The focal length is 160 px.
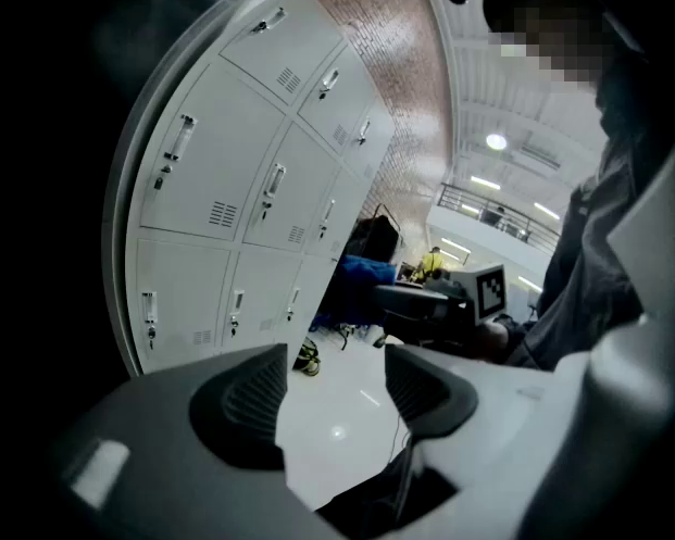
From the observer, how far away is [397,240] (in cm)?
152.7

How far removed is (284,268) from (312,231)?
0.198 m

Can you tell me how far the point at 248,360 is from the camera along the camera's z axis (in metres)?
0.061

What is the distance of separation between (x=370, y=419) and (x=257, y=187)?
1511 millimetres

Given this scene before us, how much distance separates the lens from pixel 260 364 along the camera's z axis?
6.3 centimetres

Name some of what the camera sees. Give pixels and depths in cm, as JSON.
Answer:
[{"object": "lockers", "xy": [250, 202], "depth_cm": 44.3}]

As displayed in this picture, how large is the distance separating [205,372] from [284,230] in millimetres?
586

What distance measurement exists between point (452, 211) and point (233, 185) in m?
4.607

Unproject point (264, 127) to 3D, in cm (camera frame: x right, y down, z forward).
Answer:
(-20.9, -40.9, 36.0)

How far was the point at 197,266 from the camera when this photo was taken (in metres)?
0.393

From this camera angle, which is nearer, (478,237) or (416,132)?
(416,132)

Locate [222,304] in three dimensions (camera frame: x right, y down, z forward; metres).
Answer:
(-0.403, 0.122, 0.499)

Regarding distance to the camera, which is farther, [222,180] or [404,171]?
[404,171]

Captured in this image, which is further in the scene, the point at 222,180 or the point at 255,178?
the point at 255,178

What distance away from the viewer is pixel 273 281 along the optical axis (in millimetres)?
641

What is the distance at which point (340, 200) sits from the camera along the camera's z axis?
0.738 metres

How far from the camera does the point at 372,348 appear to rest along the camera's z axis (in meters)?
1.777

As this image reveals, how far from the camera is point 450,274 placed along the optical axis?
0.669 ft
